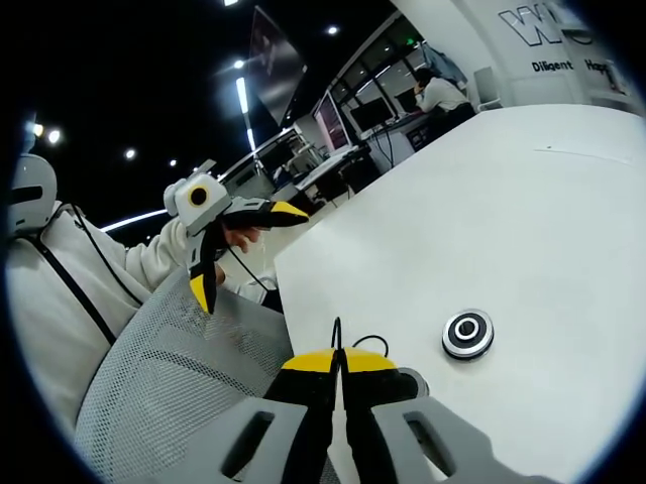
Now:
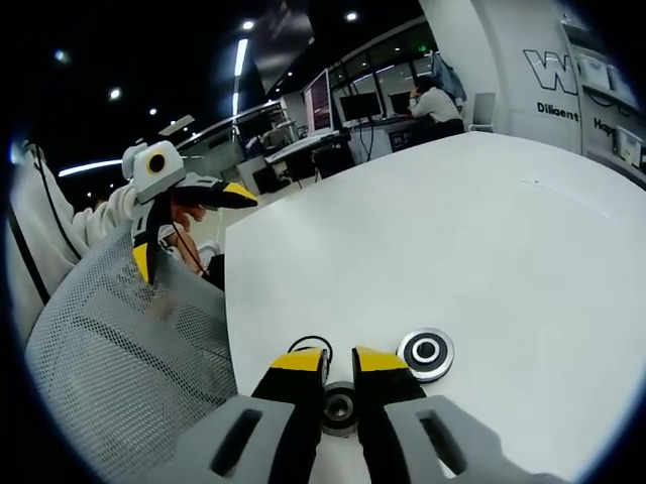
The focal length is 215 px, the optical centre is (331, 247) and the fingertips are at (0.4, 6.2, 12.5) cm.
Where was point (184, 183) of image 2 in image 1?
[231, 209]
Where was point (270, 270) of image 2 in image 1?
[323, 287]
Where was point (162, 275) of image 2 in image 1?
[222, 306]
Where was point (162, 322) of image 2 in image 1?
[233, 348]
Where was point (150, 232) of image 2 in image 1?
[205, 262]
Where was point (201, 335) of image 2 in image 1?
[269, 355]
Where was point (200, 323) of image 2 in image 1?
[267, 345]
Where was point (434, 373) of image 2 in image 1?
[476, 348]
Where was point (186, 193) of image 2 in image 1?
[235, 218]
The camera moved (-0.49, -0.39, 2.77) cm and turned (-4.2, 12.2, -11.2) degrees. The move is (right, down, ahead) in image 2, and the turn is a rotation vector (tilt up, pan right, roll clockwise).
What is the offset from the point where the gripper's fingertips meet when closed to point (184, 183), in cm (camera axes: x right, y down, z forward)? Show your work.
Match in image 1: (231, 209)
Lens distortion: too large to triangulate
Depth ≈ 22.6 cm
Right of the camera ≈ -19.6 cm
Down from the camera ≈ -8.6 cm
From the fingertips = (right, down, depth) - fingertips = (-19.6, -8.6, 22.6) - (0.4, 6.2, 12.5) = (-20.0, -14.8, 10.1) cm
Would closing now pinch that exact spot? no
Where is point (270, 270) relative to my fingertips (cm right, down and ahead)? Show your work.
Match in image 1: (323, 287)
Lens distortion: small
Without the rotation = (323, 287) rotated by (4.2, -12.2, 11.2) degrees = (270, 265)
Shift in y = 265 - 270 = -5 px, too small to triangulate
Depth ≈ 29.9 cm
Right of the camera ≈ -8.9 cm
Down from the camera ≈ 3.3 cm
From the fingertips = (right, down, depth) - fingertips = (-8.9, 3.3, 29.9) - (0.4, 6.2, 12.5) = (-9.3, -2.9, 17.4) cm
Would closing now pinch that exact spot? no
